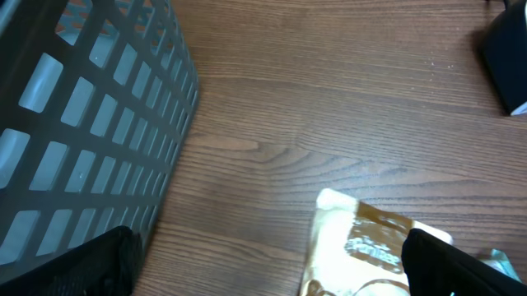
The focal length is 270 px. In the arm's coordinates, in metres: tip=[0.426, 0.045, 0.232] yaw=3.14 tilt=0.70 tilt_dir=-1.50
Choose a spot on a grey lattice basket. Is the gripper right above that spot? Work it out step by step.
Grey lattice basket: pixel (100, 81)
Going straight down, the gripper lands at: (275, 223)
Error right in the picture ≈ -0.104 m
Error up in the picture ≈ 0.089 m
Picture right, in the arm's axes = (cos(yaw), sin(yaw)) = (cos(3.14), sin(3.14)) = (-1.000, 0.002)
Picture up, in the arm's axes = (-sin(yaw), cos(yaw)) = (-0.002, -1.000)
Move = error right · picture right + error up · picture up = -0.104 · (-1.000, 0.002) + 0.089 · (-0.002, -1.000) = (0.104, -0.089) m
Target = tip + move = (0.426, 0.045) + (0.104, -0.089) = (0.530, -0.044) m
Length of the move = √(0.104² + (-0.089)²) = 0.137 m
Lined up (within 0.02 m)? 0.137 ≥ 0.02, so no
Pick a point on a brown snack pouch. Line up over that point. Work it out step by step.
Brown snack pouch: pixel (359, 233)
Going straight down, the gripper lands at: (275, 223)
Error right in the picture ≈ 0.099 m
Error up in the picture ≈ -0.010 m
Picture right, in the arm's axes = (cos(yaw), sin(yaw)) = (cos(3.14), sin(3.14)) = (-1.000, 0.002)
Picture up, in the arm's axes = (-sin(yaw), cos(yaw)) = (-0.002, -1.000)
Move = error right · picture right + error up · picture up = 0.099 · (-1.000, 0.002) + (-0.010) · (-0.002, -1.000) = (-0.099, 0.010) m
Target = tip + move = (0.426, 0.045) + (-0.099, 0.010) = (0.327, 0.055) m
Length of the move = √((-0.099)² + 0.010²) = 0.100 m
Lined up before the move (within 0.02 m)? 0.100 ≥ 0.02, so no
